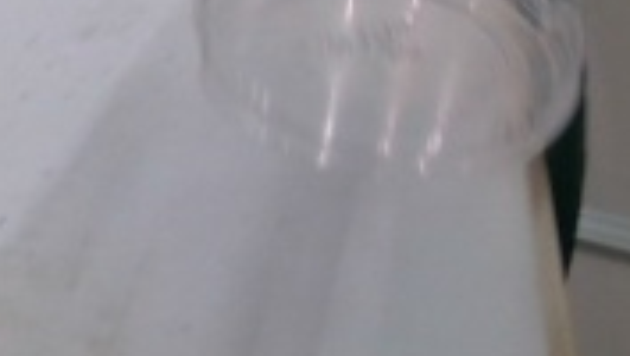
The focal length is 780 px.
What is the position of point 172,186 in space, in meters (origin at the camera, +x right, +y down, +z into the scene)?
(-0.058, 0.004, 0.308)

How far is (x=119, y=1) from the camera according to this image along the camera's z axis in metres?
0.421

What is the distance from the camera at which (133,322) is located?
0.249m

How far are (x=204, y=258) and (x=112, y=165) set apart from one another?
0.064m

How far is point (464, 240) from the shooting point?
313mm

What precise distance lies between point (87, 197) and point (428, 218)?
13.7 centimetres

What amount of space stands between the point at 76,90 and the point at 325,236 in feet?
0.453

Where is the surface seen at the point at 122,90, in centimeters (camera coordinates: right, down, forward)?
(-8.9, -4.0, 35.5)

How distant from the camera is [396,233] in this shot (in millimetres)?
309

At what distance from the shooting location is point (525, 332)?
27.8 cm

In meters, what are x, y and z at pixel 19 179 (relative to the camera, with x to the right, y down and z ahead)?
(-0.117, 0.000, 0.295)

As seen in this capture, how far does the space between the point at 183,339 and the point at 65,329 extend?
39 mm

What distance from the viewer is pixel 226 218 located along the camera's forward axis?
0.977 ft

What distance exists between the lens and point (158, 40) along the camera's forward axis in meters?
0.396

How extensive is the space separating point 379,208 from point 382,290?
0.152ft

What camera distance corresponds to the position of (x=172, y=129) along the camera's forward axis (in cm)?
33.8

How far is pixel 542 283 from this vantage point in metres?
0.300

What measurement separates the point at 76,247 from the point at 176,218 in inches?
1.59
